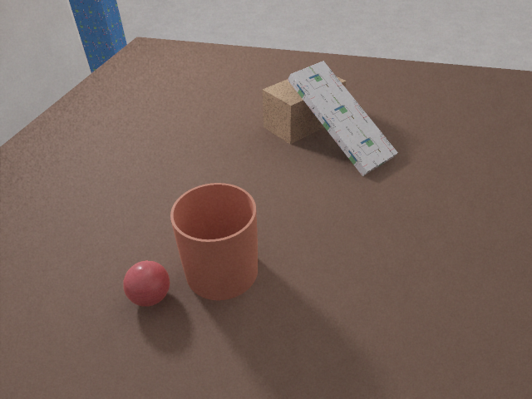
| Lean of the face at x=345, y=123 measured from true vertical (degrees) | 62 |
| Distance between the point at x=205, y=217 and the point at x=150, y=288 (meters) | 0.086 |
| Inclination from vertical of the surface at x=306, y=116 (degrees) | 0 |
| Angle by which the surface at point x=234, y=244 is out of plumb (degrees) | 0 |
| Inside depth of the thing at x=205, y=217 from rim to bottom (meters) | 0.076 |
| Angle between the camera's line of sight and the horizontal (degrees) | 42 |
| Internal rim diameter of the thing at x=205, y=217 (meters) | 0.068 |
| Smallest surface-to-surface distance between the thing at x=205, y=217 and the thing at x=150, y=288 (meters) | 0.014 |
